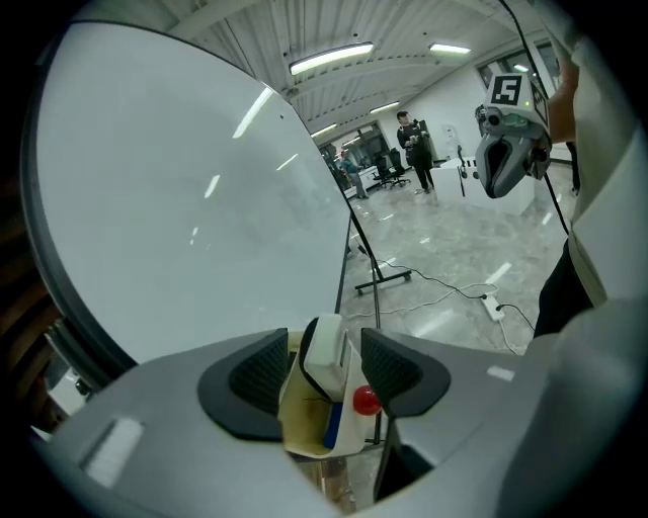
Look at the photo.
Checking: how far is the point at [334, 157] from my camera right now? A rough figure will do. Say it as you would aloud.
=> four hundred seventeen centimetres
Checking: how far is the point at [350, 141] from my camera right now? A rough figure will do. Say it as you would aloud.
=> three hundred ninety-four centimetres
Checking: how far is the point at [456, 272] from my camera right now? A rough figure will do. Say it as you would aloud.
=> one hundred eleven centimetres
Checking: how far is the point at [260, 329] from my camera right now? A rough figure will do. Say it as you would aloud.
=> eighteen centimetres
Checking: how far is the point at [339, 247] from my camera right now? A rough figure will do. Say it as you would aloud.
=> fifty-nine centimetres
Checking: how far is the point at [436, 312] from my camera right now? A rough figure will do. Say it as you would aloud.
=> ninety-six centimetres
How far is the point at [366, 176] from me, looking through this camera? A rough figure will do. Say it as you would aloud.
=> four hundred twenty-four centimetres
